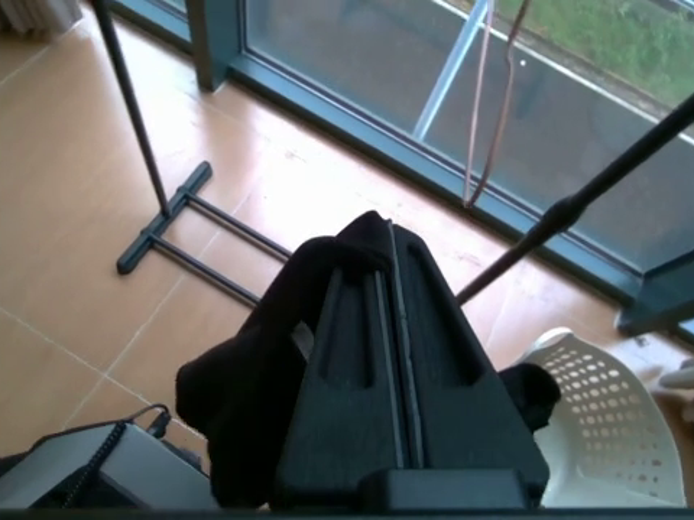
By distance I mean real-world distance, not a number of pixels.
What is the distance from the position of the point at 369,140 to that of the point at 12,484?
3.894ft

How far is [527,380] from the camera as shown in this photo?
937mm

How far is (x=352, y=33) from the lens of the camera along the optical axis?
1.27 m

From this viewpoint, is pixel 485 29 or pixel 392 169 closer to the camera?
pixel 485 29

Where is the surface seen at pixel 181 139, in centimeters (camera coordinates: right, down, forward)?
(-49.4, -36.1, 139.9)

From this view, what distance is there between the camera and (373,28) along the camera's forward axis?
3.983 ft

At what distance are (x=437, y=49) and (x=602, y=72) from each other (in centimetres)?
38.4

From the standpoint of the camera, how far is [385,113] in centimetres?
143.9

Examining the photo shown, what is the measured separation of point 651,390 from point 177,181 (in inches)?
59.11

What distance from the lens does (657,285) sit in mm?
1344

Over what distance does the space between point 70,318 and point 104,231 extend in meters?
0.25

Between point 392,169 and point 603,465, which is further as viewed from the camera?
point 392,169

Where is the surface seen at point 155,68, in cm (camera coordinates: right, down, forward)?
(-60.9, -61.0, 148.3)

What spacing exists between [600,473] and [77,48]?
1889 millimetres

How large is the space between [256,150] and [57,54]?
70.2cm

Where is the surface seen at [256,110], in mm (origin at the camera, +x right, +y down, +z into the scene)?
(-286, -474, 1486)

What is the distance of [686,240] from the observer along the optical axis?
1271 millimetres

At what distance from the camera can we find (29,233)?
1.22 metres

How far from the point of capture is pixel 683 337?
142.0cm

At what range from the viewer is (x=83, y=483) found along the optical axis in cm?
81.4
